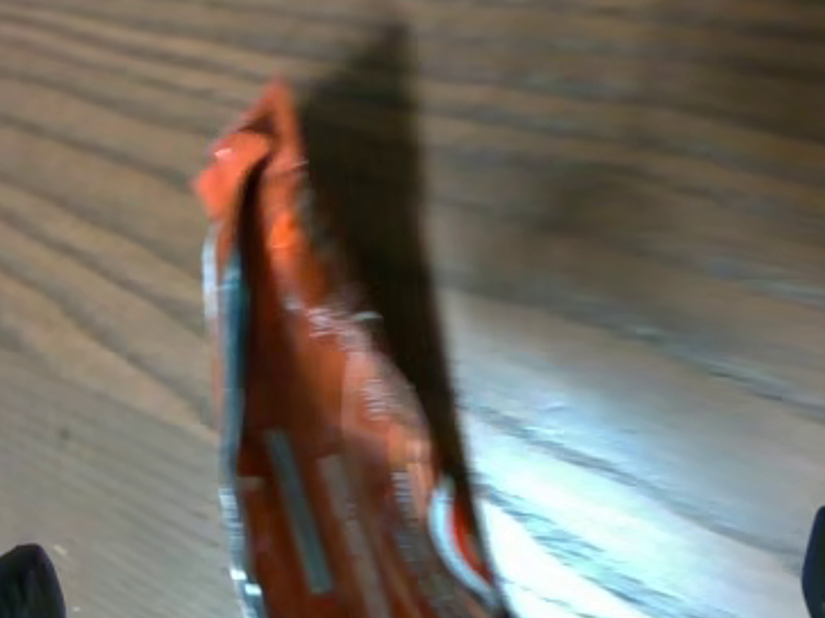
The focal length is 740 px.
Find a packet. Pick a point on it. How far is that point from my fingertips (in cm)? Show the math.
Where the fingertips would meet: pixel (409, 592), depth ≈ 9.5 cm
Packet: pixel (360, 573), depth ≈ 14.0 cm
Ahead = object depth − fingertip depth = 14.0 − 9.5 = 4.5 cm
Right of the fingertips ≈ -1.0 cm
Down from the fingertips ≈ 1.3 cm
Distance = √(ahead² + right² + down²) = √(4.5² + (-1.0)² + 1.3²) = 4.8 cm
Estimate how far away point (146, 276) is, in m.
0.180
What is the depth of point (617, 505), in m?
0.133
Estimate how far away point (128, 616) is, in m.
0.200
